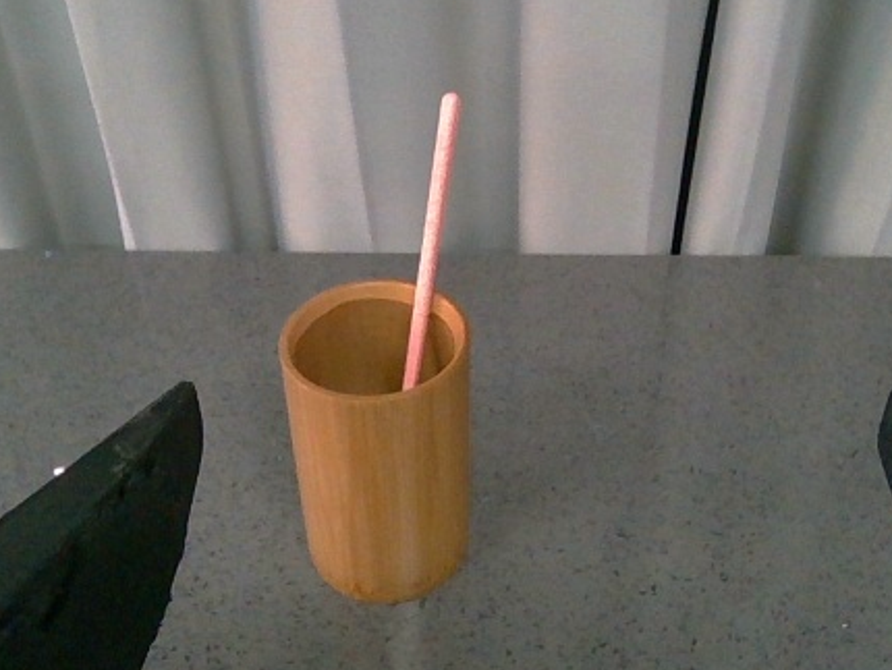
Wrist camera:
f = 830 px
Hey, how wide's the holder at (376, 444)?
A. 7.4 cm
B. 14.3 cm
A
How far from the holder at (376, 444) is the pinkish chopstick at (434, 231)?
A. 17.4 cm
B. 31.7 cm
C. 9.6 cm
C
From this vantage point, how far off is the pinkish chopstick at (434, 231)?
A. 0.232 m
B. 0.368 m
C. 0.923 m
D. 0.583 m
B
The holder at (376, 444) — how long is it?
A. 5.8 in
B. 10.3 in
A
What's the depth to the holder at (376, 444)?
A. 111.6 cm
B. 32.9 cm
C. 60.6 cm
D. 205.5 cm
B
